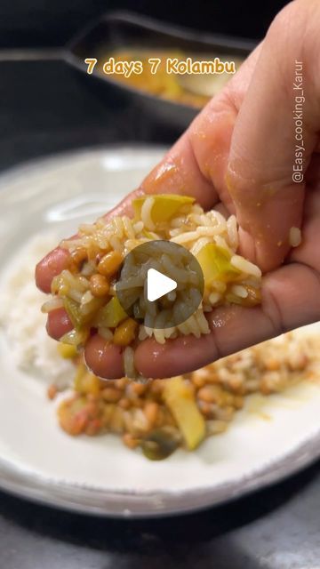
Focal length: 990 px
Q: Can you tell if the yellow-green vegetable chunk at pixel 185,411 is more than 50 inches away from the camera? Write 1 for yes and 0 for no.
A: 0
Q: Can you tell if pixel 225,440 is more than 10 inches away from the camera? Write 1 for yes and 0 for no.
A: 1
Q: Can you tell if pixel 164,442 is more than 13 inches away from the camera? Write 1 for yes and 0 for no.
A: 1
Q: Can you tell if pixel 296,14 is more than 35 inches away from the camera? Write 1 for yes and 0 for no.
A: 0
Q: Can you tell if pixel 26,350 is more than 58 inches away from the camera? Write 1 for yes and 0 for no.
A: 0
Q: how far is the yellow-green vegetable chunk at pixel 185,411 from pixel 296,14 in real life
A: 9.6 inches
